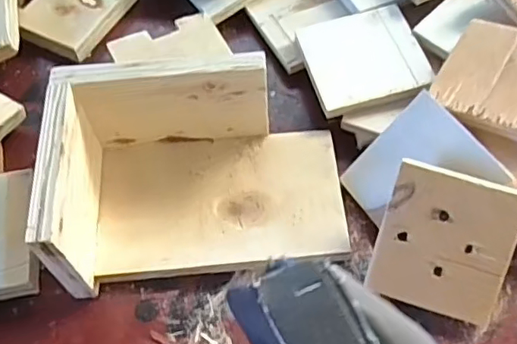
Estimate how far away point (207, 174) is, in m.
0.348
